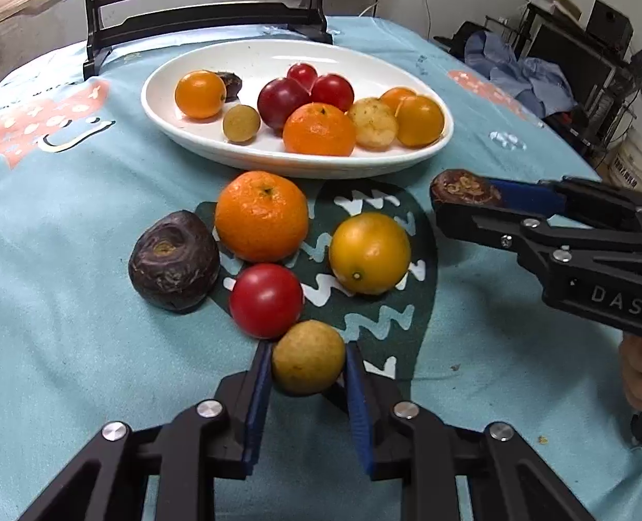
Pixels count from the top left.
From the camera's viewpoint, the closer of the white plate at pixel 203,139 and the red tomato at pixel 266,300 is the red tomato.
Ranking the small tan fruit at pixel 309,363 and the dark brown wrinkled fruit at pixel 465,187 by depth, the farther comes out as the dark brown wrinkled fruit.
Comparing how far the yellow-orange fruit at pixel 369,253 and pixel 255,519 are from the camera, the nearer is pixel 255,519.
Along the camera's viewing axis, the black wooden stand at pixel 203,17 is 13.7 inches out.
